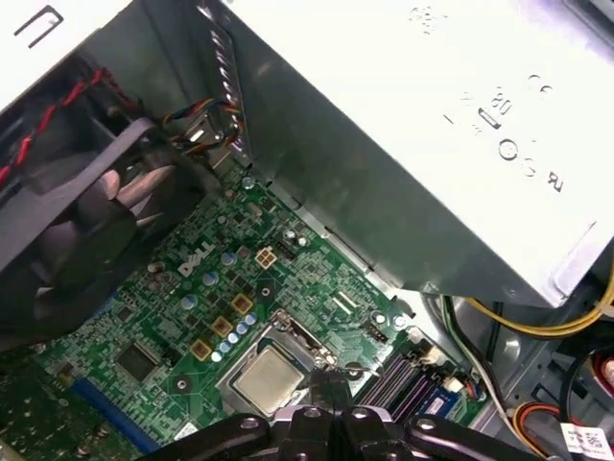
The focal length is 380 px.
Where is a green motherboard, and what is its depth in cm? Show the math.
Location: (246, 302)
Endpoints: (145, 430), (328, 242)
Span in pixels = √((328 - 145)² + (430 - 242)²) = 262 px
Actual span ≈ 16.0 cm
Distance from the camera = focal length × actual span / span in pixels = 380 × 16.0 / 262 = 23.2 cm
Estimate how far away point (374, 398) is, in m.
0.24
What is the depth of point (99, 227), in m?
0.13
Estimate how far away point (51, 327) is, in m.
0.16
